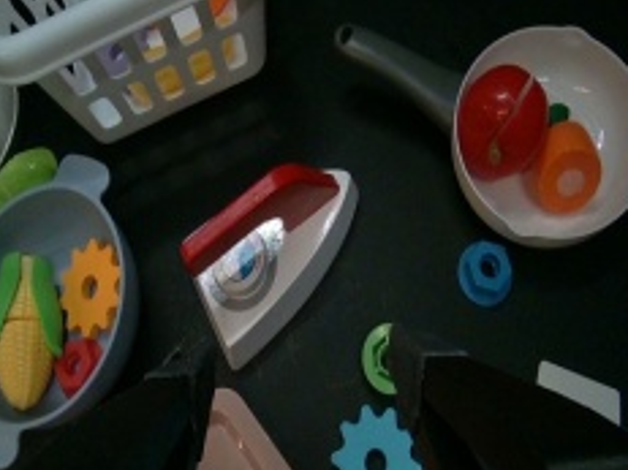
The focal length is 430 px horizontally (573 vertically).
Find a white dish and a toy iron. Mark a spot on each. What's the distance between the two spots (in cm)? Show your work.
White dish: pixel (594, 80), depth ≈ 26.6 cm
Toy iron: pixel (265, 251), depth ≈ 26.5 cm
Offset across the image ≈ 22.3 cm
Depth offset = 26.6 − 26.5 = 0.1 cm
Straight-line distance = √(offset across the image² + depth offset²) = √(22.3² + 0.1²) = 22.3 cm
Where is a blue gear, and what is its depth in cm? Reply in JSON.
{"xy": [368, 463], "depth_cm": 25.7}
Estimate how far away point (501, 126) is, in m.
0.247
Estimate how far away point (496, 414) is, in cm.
8.7
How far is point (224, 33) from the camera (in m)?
0.280
